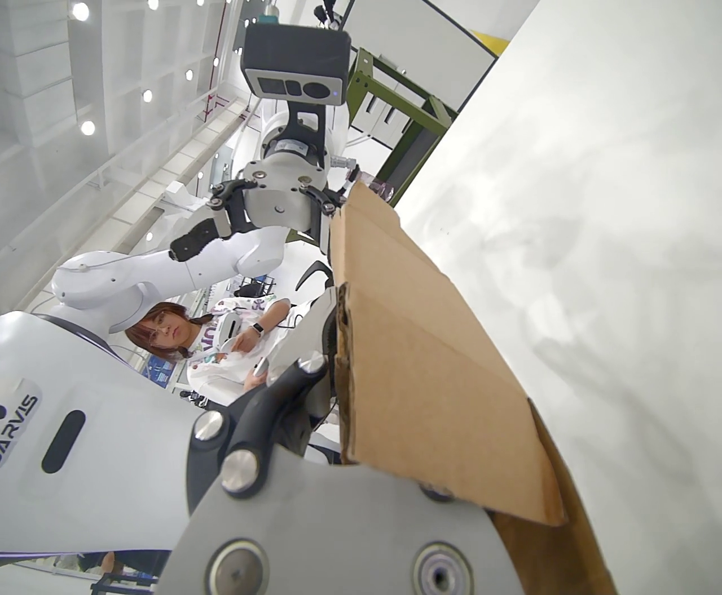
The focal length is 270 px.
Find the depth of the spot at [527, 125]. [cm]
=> about 31.7 cm
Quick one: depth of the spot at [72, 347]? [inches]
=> about 13.0 in
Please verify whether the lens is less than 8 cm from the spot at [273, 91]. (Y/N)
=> N
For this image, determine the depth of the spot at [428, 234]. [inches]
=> about 18.1 in
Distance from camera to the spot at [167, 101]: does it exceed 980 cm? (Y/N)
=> N
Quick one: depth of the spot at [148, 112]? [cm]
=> about 471.3 cm
